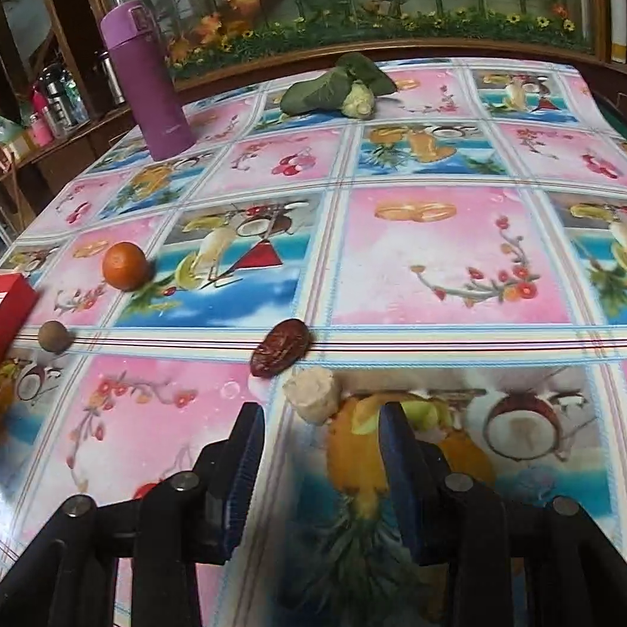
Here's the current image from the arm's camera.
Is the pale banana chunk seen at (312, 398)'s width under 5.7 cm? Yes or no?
Yes.
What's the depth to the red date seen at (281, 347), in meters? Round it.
The distance from the camera to the red date seen at (281, 347) is 0.16 m.
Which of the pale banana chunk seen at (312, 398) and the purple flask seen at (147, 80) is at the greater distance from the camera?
Between the pale banana chunk seen at (312, 398) and the purple flask seen at (147, 80), the greater distance from the camera belongs to the purple flask.
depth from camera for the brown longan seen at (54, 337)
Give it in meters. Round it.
In camera coordinates, the brown longan seen at (54, 337) has a depth of 0.20 m.
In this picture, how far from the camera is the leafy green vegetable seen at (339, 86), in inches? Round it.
The leafy green vegetable seen at (339, 86) has a depth from the camera of 14 in.
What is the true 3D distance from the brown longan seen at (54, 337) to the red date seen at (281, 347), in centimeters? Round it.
The estimated distance from the red date seen at (281, 347) to the brown longan seen at (54, 337) is 17 cm.
